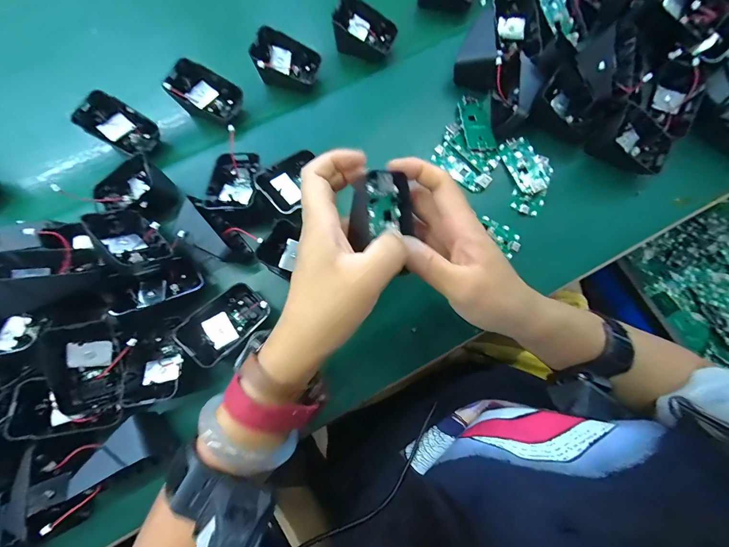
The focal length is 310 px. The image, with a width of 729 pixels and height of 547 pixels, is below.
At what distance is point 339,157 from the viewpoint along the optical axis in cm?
20.1

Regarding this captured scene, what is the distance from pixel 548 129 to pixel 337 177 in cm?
23.6

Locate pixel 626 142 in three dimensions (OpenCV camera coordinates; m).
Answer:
(0.259, -0.130, 0.311)

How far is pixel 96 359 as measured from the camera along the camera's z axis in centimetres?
25.2

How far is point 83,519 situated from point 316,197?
319 millimetres

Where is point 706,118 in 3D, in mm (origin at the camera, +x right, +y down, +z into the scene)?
(344, -156, 315)

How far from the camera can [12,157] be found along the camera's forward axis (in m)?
0.766

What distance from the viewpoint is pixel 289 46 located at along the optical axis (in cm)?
33.9

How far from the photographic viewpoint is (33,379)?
0.802 ft

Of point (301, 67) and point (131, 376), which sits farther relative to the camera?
point (301, 67)

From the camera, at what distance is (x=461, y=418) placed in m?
0.291

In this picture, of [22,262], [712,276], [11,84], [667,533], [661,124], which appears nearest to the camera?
[667,533]

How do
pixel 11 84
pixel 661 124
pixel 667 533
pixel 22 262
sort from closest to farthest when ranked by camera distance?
pixel 667 533 → pixel 22 262 → pixel 661 124 → pixel 11 84

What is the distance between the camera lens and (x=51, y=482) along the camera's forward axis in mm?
249

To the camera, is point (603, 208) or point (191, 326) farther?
point (603, 208)

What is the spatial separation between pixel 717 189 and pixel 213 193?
494mm

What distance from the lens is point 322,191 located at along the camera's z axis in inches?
7.65

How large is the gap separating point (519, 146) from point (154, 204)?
36.1 centimetres

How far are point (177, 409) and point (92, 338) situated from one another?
9.2cm

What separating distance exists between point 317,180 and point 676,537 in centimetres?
25.7

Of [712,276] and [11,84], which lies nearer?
[712,276]

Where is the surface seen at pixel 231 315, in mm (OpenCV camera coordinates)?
(-119, 38, 280)

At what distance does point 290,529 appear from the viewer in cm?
32.9
